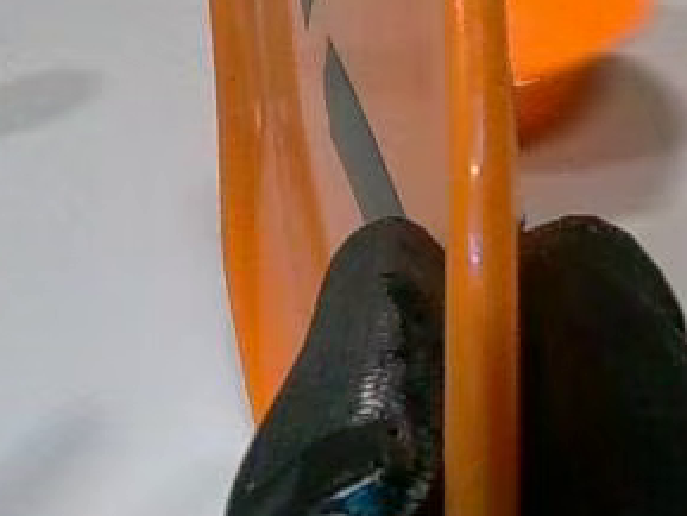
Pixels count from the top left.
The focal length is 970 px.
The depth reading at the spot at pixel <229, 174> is 239 millimeters.
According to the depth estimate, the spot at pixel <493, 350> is 63 millimeters from the camera.
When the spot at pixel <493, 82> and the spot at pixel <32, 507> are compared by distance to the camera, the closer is the spot at pixel <493, 82>.
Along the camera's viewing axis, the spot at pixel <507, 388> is 63 millimeters out.
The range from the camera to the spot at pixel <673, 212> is 360 millimeters.
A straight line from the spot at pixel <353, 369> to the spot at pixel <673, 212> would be 318 millimeters long.
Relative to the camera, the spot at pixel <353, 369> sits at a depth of 69 millimeters.
